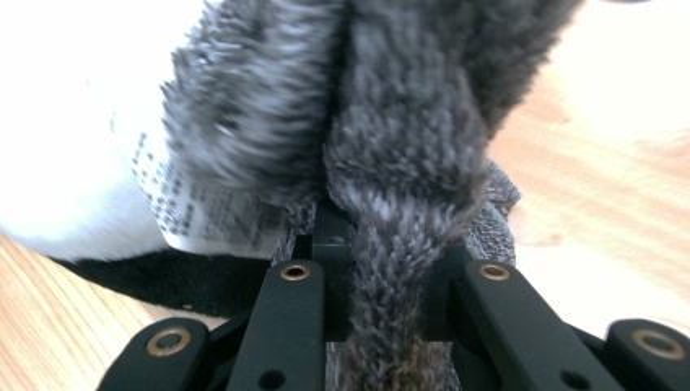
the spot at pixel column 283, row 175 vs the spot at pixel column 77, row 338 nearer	the spot at pixel column 283, row 175
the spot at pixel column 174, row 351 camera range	0.055 m
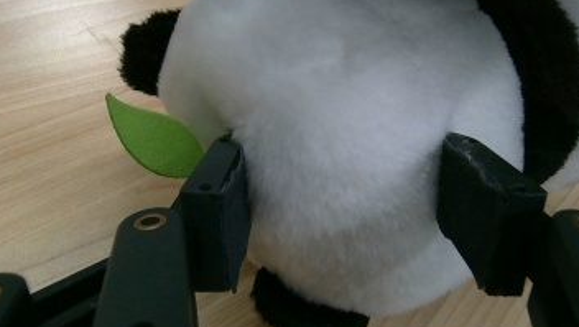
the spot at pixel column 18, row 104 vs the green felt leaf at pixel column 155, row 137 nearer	the green felt leaf at pixel column 155, row 137
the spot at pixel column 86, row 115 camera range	0.173 m
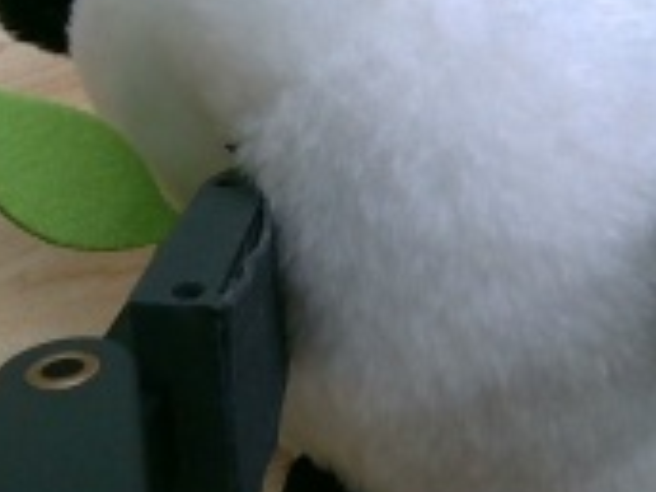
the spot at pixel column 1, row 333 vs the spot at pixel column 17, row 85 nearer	the spot at pixel column 1, row 333
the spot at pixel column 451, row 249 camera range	0.088 m
